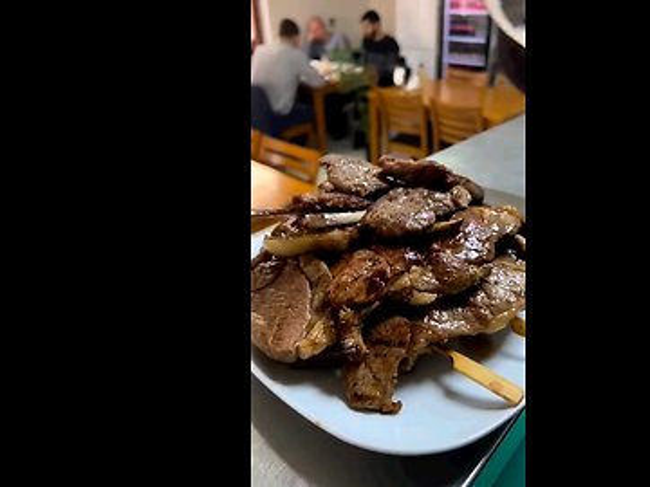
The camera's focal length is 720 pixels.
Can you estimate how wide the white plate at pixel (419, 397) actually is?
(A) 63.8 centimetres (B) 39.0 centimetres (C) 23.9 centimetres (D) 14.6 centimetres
C
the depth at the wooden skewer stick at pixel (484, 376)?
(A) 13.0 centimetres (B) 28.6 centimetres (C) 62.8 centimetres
C
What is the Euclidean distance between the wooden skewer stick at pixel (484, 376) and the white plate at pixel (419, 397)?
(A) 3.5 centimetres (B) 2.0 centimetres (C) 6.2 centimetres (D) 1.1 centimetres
C
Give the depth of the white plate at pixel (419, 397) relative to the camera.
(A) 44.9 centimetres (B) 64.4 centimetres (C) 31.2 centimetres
B
